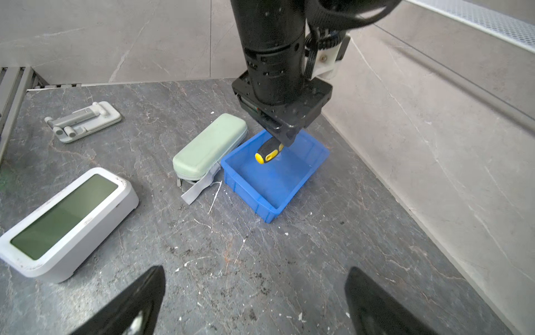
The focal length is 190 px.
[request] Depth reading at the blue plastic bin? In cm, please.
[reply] approximately 37.6 cm
